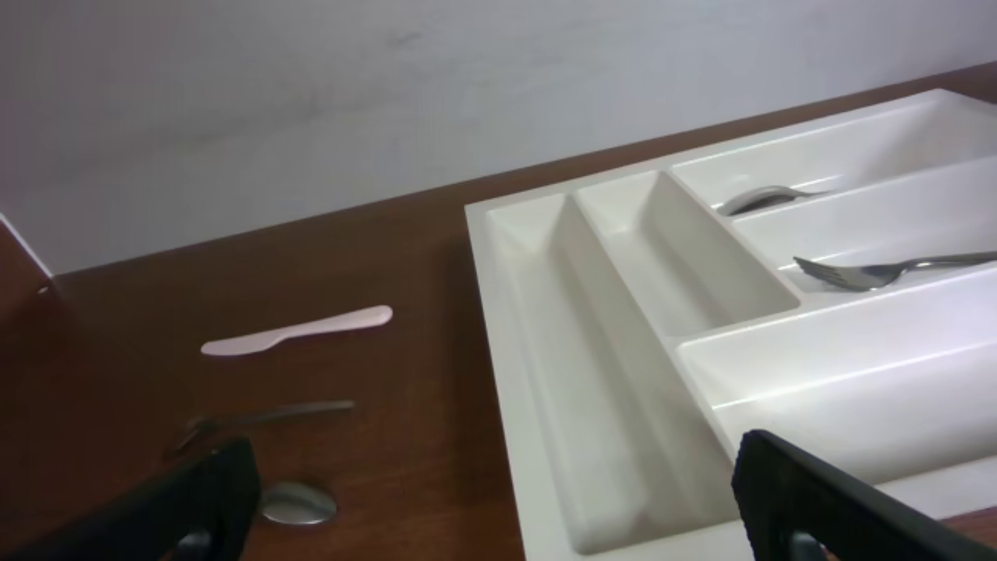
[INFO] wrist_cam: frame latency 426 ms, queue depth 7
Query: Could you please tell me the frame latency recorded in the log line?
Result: 426 ms
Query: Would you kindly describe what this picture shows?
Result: A gripper is positioned over a dark table holding a white compartment tray and several pieces of cutlery.
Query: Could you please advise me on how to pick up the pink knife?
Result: Grip it gently across the narrow handle and lift it straight up off the table.
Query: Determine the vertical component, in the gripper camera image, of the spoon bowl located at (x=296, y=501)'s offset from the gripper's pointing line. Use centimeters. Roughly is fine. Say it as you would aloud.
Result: Down sixteen centimetres
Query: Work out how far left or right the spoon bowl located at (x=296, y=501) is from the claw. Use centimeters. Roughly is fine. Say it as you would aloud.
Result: Left eleven centimetres
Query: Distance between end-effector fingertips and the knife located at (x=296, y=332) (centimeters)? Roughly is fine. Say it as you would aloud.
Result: Thirty-seven centimetres
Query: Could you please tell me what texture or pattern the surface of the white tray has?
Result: The tray looks smooth and plain, with no visible pattern.
